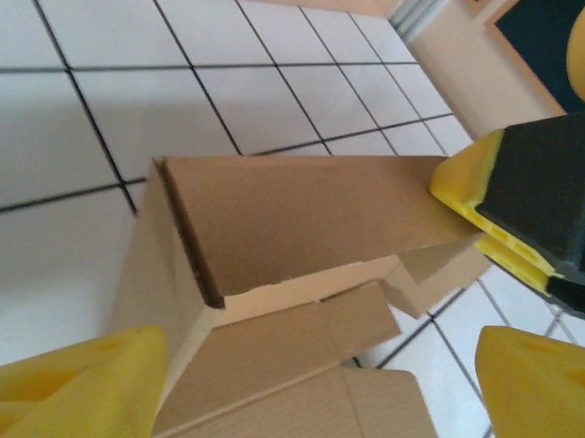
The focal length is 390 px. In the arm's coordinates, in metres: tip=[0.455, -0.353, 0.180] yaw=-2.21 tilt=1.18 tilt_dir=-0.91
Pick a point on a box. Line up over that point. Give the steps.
Box: pixel (242, 239)
Where the gripper would land: (150, 424)
Offset right in the picture ≈ -0.019 m (measured parallel to the ground, though from here the point appears right of the landing spot)
Offset up in the picture ≈ 0.028 m
Picture right, in the arm's axes = (cos(yaw), sin(yaw)) = (cos(-2.21), sin(-2.21)) = (-0.597, -0.803)
Picture up, in the arm's axes = (-sin(yaw), cos(yaw)) = (0.803, -0.597)
Move = offset right × picture right + offset up × picture up = -0.019 × (-0.597, -0.803) + 0.028 × (0.803, -0.597) = (0.034, -0.001) m
New position = tip + move = (0.455, -0.353) + (0.034, -0.001) = (0.489, -0.354) m
Distance to move = √(0.034² + (-0.001)²) = 0.034 m
Lined up before moving (within 0.02 m)? 0.034 ≥ 0.02, so no
